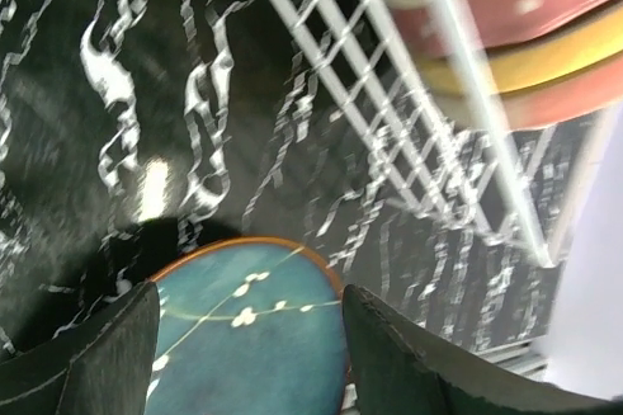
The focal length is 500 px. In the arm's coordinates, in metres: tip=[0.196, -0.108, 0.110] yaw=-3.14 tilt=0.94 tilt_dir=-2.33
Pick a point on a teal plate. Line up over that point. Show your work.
Teal plate: at (246, 388)
Where the gripper would land: (96, 228)
Gap right in the picture ≈ 0.084 m
Gap up in the picture ≈ -0.111 m
Picture right, in the arm's axes = (cos(yaw), sin(yaw)) = (cos(-3.14), sin(-3.14)) = (-1.000, -0.002)
Picture up, in the arm's axes = (-sin(yaw), cos(yaw)) = (0.002, -1.000)
Move = gap right × picture right + gap up × picture up = 0.084 × (-1.000, -0.002) + (-0.111) × (0.002, -1.000) = (-0.084, 0.111) m
New position = tip + move = (0.196, -0.108) + (-0.084, 0.111) = (0.112, 0.003) m
Length of the move = √((-0.084)² + 0.111²) = 0.139 m
Lined up before the move (within 0.02 m)? 0.139 ≥ 0.02, so no
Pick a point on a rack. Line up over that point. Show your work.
Rack: at (463, 178)
Where the gripper would land: (96, 228)
Gap right in the picture ≈ 0.365 m
Gap up in the picture ≈ -0.008 m, ignoring height (the point only appears above the landing spot because of the viewpoint)
Picture right, in the arm's axes = (cos(yaw), sin(yaw)) = (cos(-3.14), sin(-3.14)) = (-1.000, -0.002)
Picture up, in the arm's axes = (-sin(yaw), cos(yaw)) = (0.002, -1.000)
Move = gap right × picture right + gap up × picture up = 0.365 × (-1.000, -0.002) + (-0.008) × (0.002, -1.000) = (-0.365, 0.007) m
New position = tip + move = (0.196, -0.108) + (-0.365, 0.007) = (-0.169, -0.101) m
Length of the move = √((-0.365)² + 0.007²) = 0.365 m
Lined up before the move (within 0.02 m)? 0.365 ≥ 0.02, so no
